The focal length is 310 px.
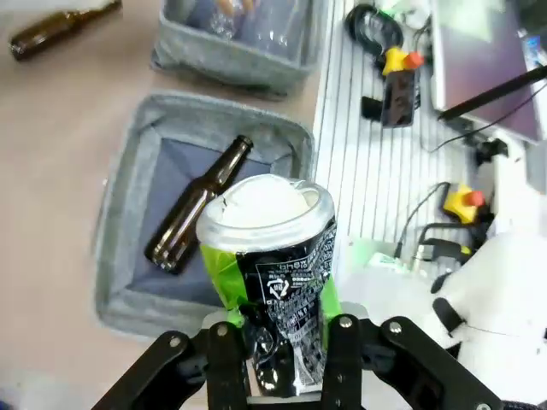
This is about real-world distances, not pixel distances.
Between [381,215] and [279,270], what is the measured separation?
0.579 meters

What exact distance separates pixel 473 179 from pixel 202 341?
33.39 inches

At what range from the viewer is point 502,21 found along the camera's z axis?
2.372ft

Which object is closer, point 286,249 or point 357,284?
point 286,249

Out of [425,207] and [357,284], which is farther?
[425,207]

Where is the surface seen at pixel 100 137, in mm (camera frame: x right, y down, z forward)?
(-241, -100, 377)

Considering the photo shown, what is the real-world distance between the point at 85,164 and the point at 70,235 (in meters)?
0.099

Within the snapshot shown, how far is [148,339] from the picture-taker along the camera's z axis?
294 millimetres

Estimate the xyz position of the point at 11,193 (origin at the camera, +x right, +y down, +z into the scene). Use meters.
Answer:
(-0.377, -0.023, 0.331)

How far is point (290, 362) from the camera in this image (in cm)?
12.6

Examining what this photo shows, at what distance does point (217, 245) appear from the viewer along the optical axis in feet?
0.362

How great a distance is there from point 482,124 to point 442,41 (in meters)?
0.273

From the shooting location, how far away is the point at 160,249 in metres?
0.341

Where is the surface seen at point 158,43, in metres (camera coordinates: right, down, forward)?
(-0.155, -0.223, 0.357)

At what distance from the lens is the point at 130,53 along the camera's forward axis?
397mm

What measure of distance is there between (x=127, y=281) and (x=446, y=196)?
0.699 m

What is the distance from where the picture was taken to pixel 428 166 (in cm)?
69.2

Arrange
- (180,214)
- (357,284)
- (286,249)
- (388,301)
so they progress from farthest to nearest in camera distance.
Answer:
(357,284), (388,301), (180,214), (286,249)

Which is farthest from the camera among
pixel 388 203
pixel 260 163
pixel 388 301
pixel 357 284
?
pixel 388 203

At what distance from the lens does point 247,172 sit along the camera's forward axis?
0.421 metres

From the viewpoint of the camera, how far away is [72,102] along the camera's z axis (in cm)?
36.8

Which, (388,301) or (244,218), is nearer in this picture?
(244,218)

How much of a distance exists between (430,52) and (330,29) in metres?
0.320
